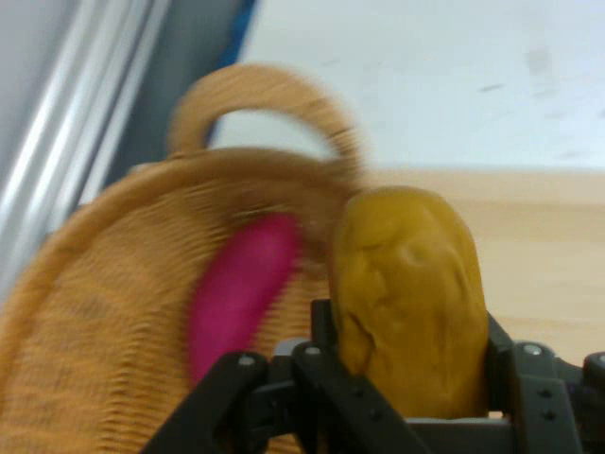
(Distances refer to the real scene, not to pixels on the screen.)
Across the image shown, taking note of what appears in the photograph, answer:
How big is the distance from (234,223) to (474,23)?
224 millimetres

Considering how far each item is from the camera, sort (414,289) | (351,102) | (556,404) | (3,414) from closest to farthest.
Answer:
(556,404), (414,289), (3,414), (351,102)

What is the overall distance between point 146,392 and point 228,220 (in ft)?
0.369

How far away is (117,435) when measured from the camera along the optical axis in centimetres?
32.0

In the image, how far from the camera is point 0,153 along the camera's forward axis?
1.418ft

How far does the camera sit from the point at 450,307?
0.136 m

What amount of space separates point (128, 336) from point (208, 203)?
0.094 m

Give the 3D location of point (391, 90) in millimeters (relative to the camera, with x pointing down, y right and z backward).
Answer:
(-96, 62, -403)

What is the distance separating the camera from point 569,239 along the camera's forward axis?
1.121 feet

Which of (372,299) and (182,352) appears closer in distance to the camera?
(372,299)

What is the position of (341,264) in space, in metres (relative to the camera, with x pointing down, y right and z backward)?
(0.010, 0.010, -0.144)

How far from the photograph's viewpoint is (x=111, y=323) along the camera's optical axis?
0.347m

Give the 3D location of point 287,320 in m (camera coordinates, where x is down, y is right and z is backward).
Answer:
(0.055, -0.009, -0.337)

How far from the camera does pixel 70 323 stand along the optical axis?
339mm

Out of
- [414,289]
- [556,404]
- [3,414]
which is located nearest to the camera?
[556,404]

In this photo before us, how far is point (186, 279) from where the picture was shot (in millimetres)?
363

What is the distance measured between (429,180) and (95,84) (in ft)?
0.929

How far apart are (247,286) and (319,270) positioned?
0.046m

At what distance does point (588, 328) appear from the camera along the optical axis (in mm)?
330

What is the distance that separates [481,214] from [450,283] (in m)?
0.231

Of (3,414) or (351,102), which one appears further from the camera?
(351,102)

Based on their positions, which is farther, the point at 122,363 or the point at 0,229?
the point at 0,229

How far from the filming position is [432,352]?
0.447 feet
